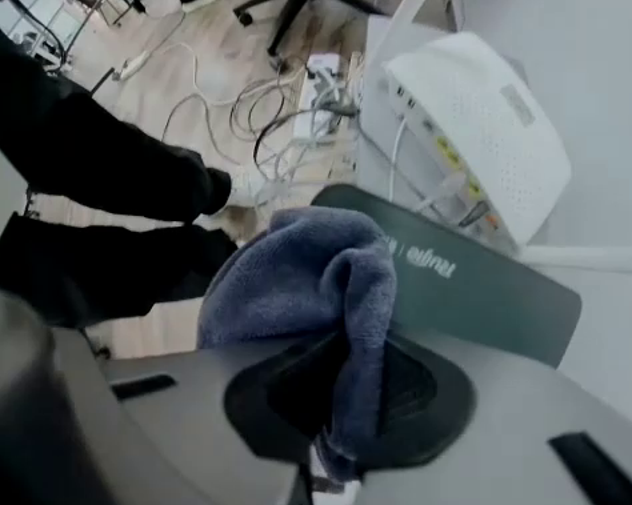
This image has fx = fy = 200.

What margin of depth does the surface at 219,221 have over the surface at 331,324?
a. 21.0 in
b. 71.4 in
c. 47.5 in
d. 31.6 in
a

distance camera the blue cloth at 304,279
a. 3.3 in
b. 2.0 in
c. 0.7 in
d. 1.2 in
a

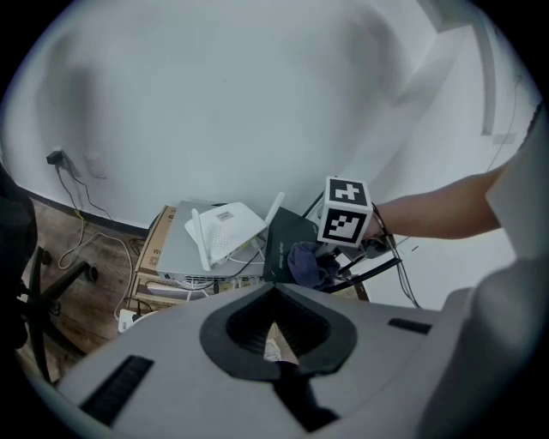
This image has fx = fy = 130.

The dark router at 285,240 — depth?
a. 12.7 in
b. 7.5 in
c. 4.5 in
a

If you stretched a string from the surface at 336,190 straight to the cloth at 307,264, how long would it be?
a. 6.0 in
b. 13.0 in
a

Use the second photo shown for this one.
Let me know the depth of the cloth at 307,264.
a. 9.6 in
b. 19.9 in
a

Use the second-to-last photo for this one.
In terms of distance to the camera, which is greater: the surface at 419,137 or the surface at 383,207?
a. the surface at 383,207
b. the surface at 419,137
b

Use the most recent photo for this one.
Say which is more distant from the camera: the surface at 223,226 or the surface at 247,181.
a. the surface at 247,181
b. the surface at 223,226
a

